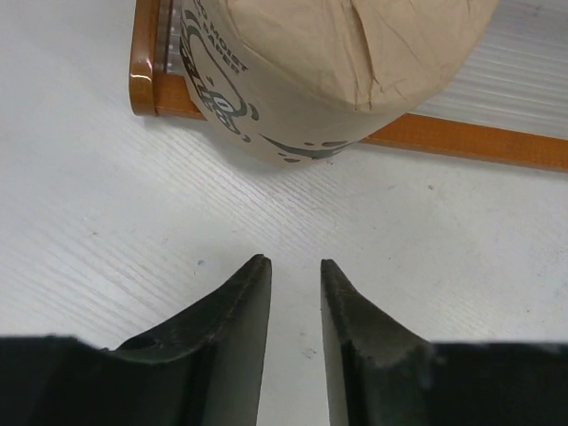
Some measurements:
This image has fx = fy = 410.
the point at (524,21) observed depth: 270 millimetres
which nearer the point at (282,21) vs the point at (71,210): the point at (282,21)
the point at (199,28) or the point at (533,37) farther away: the point at (533,37)
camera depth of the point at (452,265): 267 millimetres
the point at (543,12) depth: 272 millimetres
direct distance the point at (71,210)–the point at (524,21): 311 millimetres
